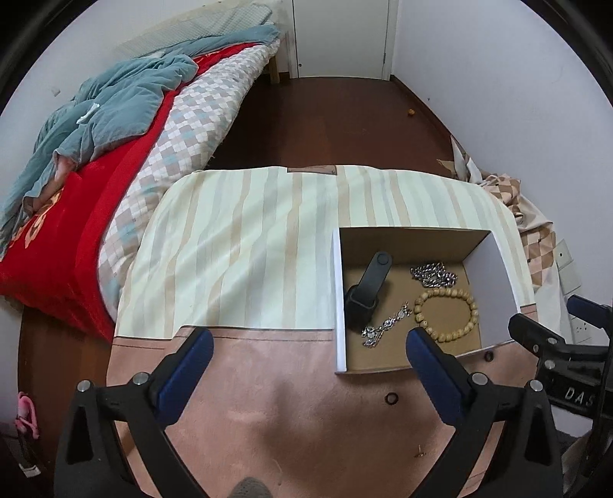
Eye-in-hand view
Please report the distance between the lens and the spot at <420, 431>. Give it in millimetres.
167 mm

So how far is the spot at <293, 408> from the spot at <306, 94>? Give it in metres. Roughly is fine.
1.87 m

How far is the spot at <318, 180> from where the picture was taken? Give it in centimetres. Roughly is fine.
32 cm

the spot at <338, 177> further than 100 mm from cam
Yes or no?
Yes

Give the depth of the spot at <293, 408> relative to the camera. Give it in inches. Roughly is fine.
7 in

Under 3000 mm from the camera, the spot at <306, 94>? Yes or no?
Yes

